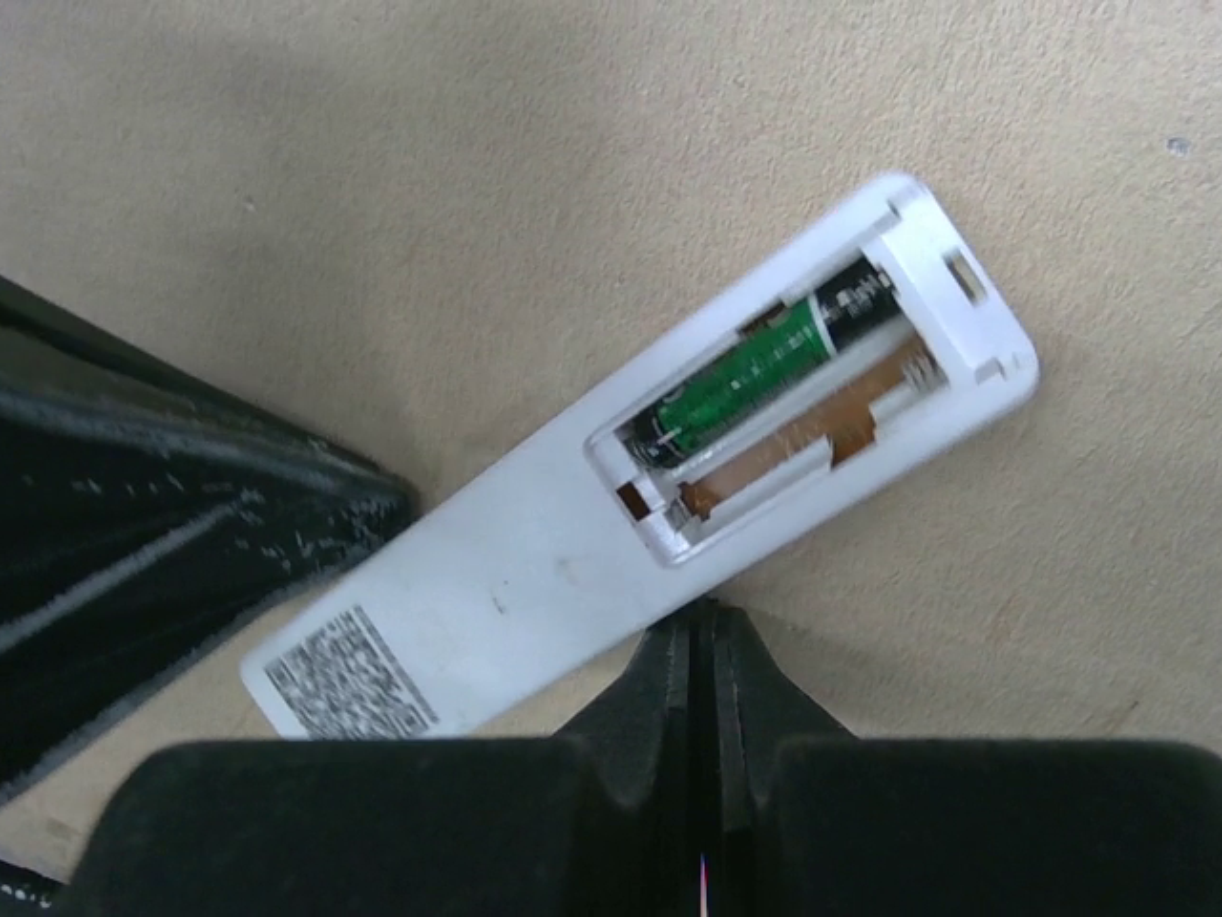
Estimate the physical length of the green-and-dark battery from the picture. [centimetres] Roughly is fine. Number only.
4
